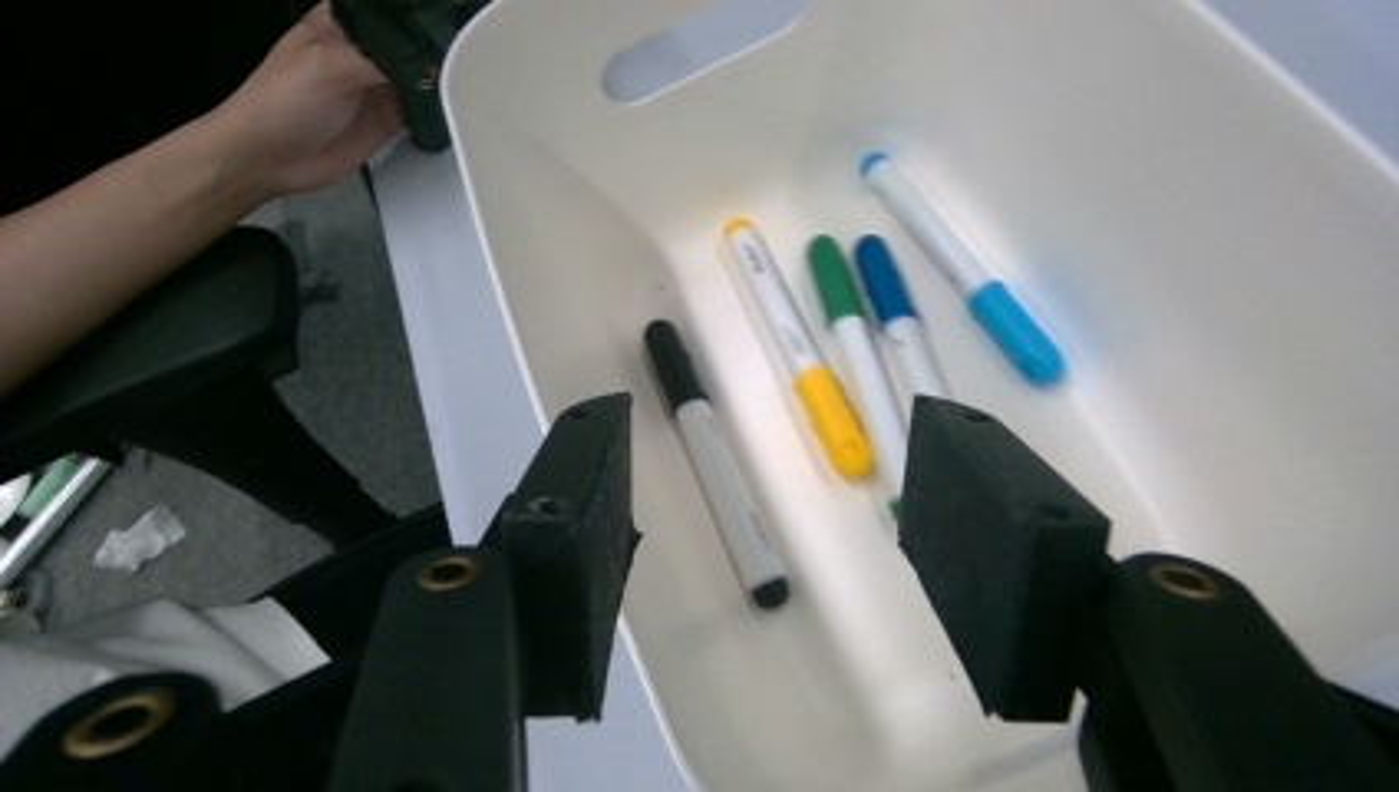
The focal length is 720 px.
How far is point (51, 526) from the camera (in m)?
1.230
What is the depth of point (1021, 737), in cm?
23.9
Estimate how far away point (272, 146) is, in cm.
35.5
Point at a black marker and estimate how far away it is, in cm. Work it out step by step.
Pixel: (711, 460)
Edges: (649, 324), (774, 604)
Size in pixels = √((774 - 649)² + (604 - 324)²) = 307 px
Actual size ≈ 13.0 cm
Depth = focal length · actual size / size in pixels = 720 · 13.0 / 307 = 30.5 cm
